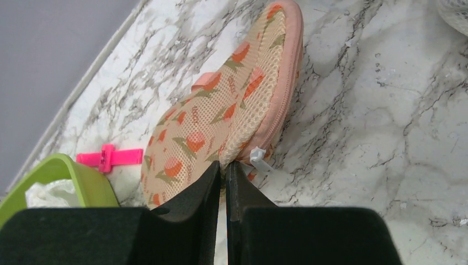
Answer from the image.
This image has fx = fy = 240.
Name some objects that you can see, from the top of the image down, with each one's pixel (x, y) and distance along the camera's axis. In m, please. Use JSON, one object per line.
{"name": "pink plastic clip", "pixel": [104, 160], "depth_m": 0.420}
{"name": "green plastic bin", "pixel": [92, 189], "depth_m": 0.358}
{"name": "white plastic bag", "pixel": [61, 193], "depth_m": 0.372}

